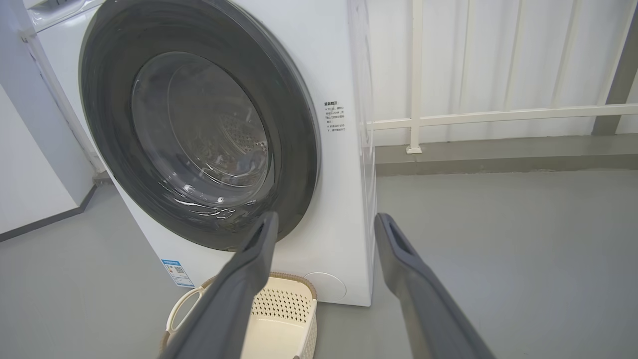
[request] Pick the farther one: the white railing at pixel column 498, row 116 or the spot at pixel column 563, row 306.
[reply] the white railing at pixel column 498, row 116
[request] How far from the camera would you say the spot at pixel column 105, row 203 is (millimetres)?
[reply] 1443 millimetres
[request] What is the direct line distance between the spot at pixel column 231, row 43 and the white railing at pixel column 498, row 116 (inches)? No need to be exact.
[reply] 46 inches
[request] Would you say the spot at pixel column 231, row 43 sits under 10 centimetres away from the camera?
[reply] nope
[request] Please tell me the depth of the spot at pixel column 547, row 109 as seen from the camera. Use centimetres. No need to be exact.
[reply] 100 centimetres
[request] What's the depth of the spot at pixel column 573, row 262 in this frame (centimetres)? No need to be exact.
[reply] 58 centimetres
